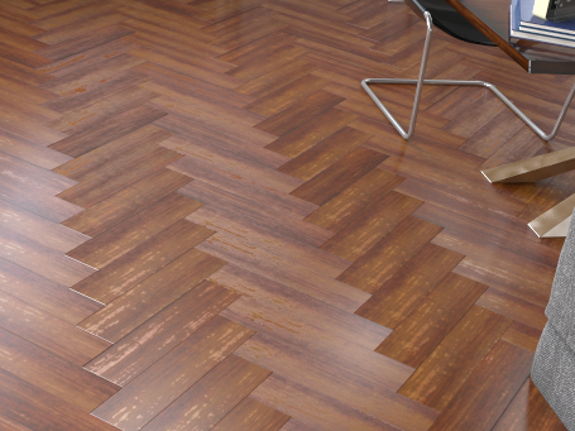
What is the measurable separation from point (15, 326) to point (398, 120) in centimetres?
215

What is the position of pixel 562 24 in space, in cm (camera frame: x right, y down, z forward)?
(86, -59, 345)

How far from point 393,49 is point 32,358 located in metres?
3.06

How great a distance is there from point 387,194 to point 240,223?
2.06 feet

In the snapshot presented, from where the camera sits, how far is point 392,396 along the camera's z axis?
3.01 meters

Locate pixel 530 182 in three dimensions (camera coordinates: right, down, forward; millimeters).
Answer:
(942, -128, 4331)

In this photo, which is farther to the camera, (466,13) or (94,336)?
(466,13)

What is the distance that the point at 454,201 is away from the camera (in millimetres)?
4099

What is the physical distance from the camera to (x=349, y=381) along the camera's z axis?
3.05 meters

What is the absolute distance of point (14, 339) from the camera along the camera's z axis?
3.03 metres

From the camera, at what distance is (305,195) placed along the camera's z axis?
3991 millimetres

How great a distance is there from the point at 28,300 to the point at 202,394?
0.63m

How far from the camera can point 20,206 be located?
12.0ft

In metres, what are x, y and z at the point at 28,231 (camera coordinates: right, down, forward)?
(-0.81, 0.05, 3.52)

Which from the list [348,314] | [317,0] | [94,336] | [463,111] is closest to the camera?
[94,336]

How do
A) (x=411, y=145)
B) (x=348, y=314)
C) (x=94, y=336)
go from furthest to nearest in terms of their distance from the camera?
(x=411, y=145), (x=348, y=314), (x=94, y=336)

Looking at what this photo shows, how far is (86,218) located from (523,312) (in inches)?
56.1

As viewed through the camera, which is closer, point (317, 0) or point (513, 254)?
point (513, 254)

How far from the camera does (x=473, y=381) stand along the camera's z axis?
10.2 feet

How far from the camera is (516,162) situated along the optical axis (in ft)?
14.2

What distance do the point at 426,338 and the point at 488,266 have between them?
21.1 inches

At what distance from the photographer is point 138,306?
324 centimetres
